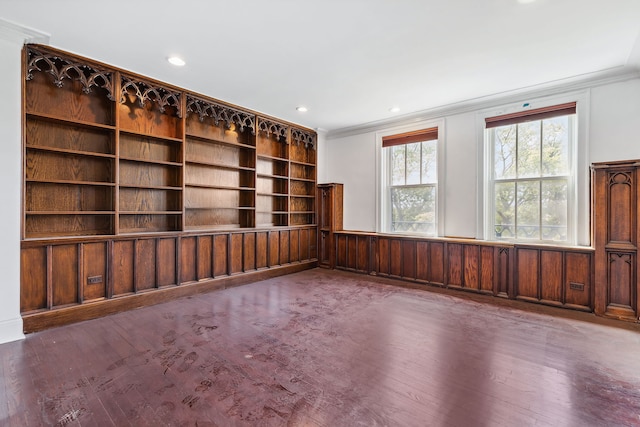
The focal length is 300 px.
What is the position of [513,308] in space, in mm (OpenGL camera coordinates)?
(2318, -1138, -3541)

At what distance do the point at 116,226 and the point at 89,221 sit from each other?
32cm

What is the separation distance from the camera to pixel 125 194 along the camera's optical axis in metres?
3.68

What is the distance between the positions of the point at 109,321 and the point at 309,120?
13.5 ft

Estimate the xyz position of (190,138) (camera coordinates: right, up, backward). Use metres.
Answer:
(-1.89, 1.10, -4.32)

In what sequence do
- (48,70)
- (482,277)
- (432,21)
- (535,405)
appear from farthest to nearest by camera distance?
(482,277) > (48,70) > (432,21) > (535,405)

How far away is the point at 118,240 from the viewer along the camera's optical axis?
11.1ft

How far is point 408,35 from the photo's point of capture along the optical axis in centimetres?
264

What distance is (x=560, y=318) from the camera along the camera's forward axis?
10.5ft

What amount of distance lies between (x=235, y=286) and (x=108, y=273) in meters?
1.67

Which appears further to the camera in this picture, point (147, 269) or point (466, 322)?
point (147, 269)

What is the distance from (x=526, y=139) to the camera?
4.00m

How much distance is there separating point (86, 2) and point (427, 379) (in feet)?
12.2

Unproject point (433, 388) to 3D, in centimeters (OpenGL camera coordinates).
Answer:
(73, -113, -190)

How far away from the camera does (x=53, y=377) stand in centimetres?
202

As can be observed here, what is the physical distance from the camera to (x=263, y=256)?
4.99 m

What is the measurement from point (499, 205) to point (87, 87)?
5282 millimetres

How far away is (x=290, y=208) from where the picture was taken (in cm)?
567

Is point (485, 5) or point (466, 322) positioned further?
point (466, 322)

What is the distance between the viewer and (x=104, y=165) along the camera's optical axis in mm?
3459

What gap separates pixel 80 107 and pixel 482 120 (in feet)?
16.8

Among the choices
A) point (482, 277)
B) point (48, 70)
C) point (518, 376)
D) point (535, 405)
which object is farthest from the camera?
point (482, 277)

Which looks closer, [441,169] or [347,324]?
[347,324]
